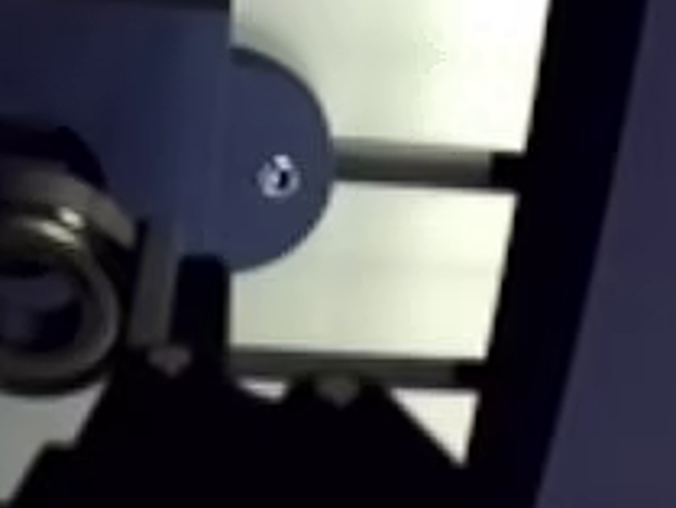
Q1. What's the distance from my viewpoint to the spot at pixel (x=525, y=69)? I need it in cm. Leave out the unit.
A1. 24.0

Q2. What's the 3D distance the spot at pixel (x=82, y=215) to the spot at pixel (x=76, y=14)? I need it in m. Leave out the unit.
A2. 0.046

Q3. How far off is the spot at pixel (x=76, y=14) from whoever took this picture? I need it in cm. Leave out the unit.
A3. 20.4

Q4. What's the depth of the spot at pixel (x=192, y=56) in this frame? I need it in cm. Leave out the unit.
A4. 20.9

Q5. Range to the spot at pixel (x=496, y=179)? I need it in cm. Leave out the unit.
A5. 25.8

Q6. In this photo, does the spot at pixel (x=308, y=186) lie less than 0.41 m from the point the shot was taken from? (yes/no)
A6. Yes

